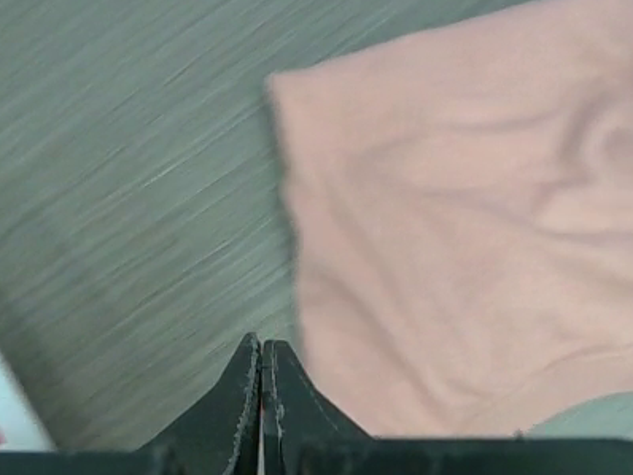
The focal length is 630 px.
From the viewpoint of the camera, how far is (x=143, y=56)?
0.418 m

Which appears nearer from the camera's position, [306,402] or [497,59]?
[306,402]

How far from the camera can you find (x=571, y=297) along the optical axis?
0.354 metres

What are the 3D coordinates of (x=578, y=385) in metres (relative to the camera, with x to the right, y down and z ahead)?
(0.149, 0.085, 0.359)

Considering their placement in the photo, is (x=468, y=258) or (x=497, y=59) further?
(x=497, y=59)

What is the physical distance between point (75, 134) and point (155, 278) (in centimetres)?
11.2

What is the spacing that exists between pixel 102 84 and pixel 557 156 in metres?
0.290

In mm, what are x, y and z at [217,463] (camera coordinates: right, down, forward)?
(-12, 28, 75)

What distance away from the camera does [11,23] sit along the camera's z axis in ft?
1.395

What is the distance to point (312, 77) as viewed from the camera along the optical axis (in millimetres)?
385

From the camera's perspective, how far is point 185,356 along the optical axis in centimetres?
37.2

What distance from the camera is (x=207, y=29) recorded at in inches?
16.58

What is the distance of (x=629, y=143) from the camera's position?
0.368 m

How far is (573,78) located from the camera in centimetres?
38.7

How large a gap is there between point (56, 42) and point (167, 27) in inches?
3.04

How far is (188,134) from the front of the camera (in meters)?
0.405

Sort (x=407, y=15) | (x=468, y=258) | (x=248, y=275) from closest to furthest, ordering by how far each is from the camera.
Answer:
1. (x=468, y=258)
2. (x=248, y=275)
3. (x=407, y=15)

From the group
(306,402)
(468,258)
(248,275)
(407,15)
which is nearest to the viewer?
(306,402)

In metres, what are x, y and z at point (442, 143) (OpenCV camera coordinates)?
(0.073, -0.054, 0.372)

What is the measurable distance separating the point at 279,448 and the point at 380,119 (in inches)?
12.37

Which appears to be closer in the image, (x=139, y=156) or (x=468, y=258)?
(x=468, y=258)

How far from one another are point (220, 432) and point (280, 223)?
0.306 m

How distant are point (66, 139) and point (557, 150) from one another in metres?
0.306
